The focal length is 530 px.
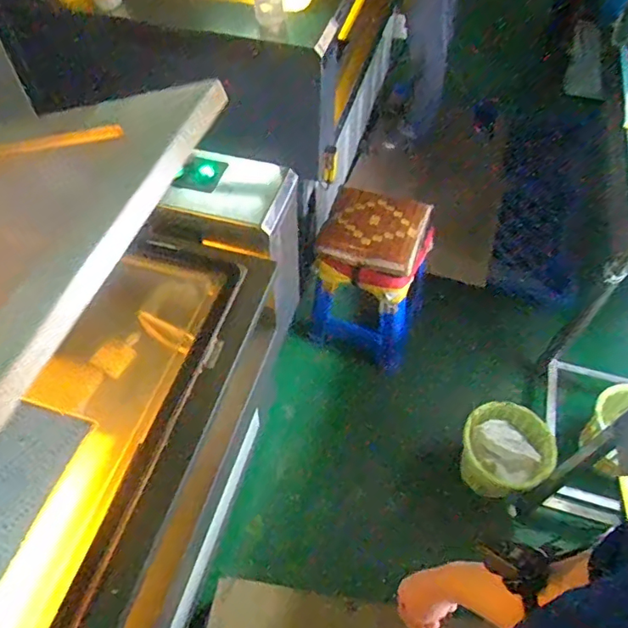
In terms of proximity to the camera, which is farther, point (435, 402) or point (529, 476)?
point (435, 402)

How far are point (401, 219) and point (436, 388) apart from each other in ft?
2.09

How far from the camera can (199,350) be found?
2.665ft

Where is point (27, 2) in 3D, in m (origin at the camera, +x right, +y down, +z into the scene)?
(-0.758, -0.824, 1.393)

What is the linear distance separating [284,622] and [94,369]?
0.84m

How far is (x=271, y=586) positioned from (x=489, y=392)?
1035mm

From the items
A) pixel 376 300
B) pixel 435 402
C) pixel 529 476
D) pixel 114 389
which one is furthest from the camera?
pixel 435 402

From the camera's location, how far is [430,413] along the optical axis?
6.182 ft

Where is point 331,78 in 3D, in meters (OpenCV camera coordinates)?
(0.046, -0.619, 1.384)

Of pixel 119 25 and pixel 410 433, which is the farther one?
pixel 410 433

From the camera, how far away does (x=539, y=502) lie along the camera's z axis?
1.62 meters

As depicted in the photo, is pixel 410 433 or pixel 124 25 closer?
pixel 124 25

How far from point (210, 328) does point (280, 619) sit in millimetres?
953

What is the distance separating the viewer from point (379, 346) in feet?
6.31

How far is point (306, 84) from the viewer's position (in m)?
1.37

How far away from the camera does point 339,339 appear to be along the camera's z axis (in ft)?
6.27

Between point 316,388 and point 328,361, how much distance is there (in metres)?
0.24

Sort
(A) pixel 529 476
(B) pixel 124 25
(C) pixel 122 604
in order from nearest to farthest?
(C) pixel 122 604
(B) pixel 124 25
(A) pixel 529 476

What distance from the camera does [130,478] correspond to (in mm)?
704

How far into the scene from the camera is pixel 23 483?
68.9 centimetres

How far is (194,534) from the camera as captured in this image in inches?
40.96

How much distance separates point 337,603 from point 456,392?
2.871 ft

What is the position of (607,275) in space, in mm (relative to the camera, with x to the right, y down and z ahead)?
(808, -106, 1450)
